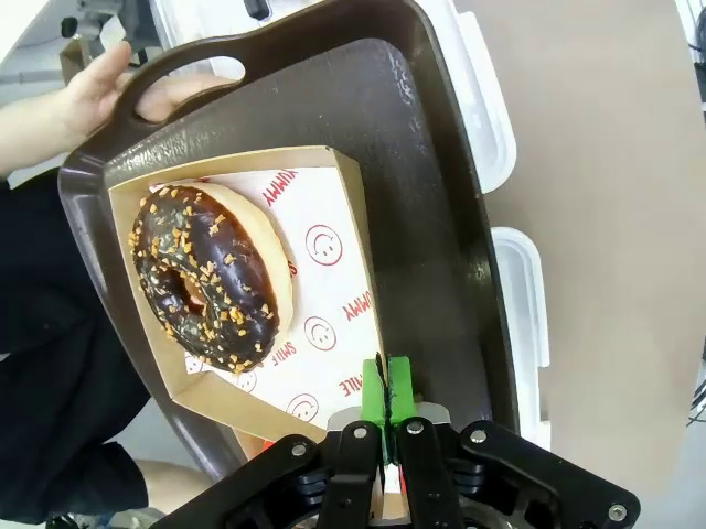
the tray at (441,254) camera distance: 18.8 cm
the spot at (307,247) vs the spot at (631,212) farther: the spot at (631,212)
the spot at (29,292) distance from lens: 36.5 cm
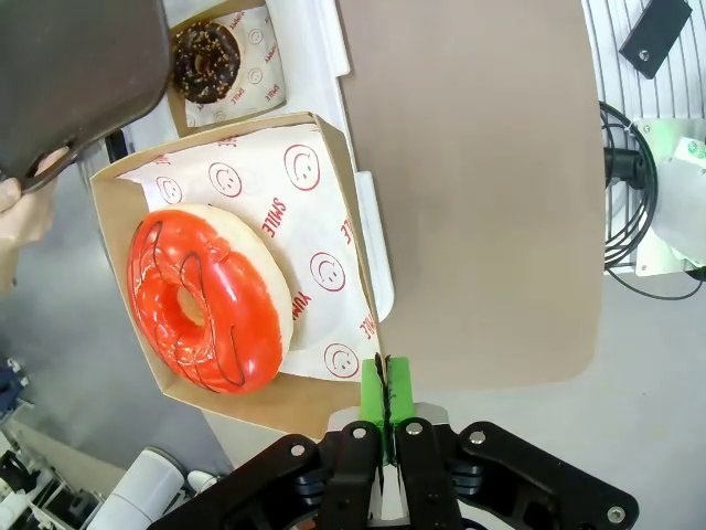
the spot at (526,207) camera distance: 39.1 cm
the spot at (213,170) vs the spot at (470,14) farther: the spot at (470,14)
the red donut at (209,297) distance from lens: 14.5 cm
